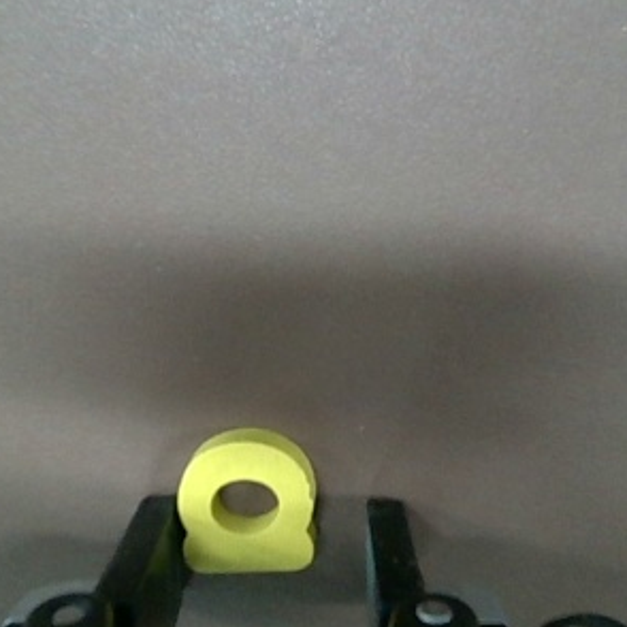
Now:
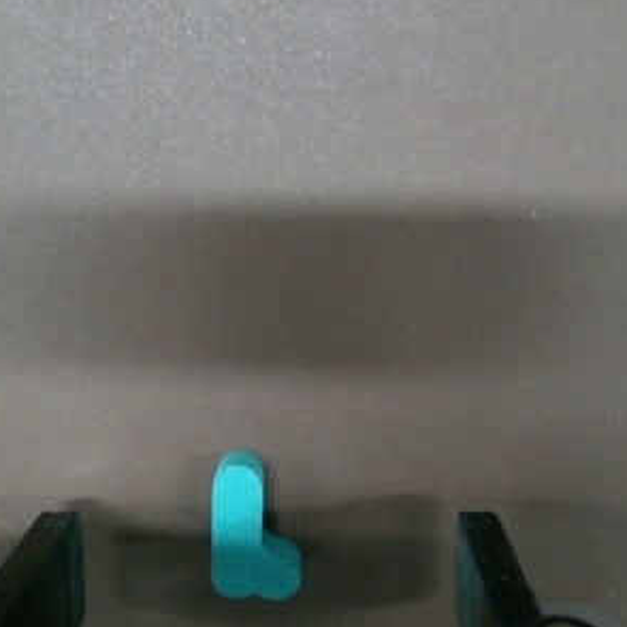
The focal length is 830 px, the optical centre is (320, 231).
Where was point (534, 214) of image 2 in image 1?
out of view
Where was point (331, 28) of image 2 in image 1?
out of view
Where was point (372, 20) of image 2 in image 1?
out of view
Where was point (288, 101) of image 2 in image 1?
out of view
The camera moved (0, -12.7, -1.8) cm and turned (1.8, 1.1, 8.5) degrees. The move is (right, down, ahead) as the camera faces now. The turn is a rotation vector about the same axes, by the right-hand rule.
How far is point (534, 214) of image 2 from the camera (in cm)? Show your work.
In image 1: out of view, so can't triangulate
Depth by eye ≈ 15.3 cm
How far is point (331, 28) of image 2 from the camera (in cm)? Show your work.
In image 1: out of view, so can't triangulate
Depth by eye ≈ 14.8 cm
